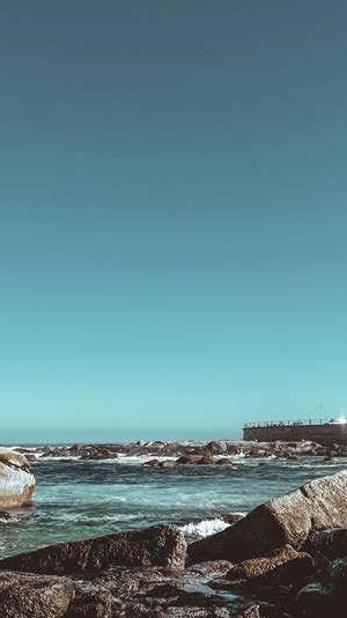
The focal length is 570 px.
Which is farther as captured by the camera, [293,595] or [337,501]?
[337,501]

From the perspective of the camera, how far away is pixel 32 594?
9408mm

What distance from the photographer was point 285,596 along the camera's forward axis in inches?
428

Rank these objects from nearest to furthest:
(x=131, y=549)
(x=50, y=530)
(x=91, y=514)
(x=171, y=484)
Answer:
(x=131, y=549), (x=50, y=530), (x=91, y=514), (x=171, y=484)

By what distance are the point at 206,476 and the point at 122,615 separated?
3183 centimetres

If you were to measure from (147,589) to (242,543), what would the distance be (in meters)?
3.82

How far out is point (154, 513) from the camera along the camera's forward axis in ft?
71.6

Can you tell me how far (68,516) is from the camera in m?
21.0

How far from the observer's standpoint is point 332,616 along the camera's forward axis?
9.35 meters

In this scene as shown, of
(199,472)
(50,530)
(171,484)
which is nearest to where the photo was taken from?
(50,530)

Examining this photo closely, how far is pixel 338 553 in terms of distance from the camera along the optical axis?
394 inches

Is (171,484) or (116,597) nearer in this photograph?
(116,597)

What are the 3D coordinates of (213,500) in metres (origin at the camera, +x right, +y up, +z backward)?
(1.86, -8.97, -25.73)

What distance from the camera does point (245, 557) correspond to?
46.4 feet

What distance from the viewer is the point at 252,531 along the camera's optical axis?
14268mm

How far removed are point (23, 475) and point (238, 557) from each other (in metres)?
12.7

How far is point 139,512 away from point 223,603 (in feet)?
40.3

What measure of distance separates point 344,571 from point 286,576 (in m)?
2.84

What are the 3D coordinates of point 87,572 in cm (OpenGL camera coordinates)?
(-207, -637, -1306)

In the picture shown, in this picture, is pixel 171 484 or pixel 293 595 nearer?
pixel 293 595

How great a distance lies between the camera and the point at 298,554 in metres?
12.7

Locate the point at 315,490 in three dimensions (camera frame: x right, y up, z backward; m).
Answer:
(3.79, -4.90, -14.96)

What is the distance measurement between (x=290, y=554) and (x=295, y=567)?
611mm
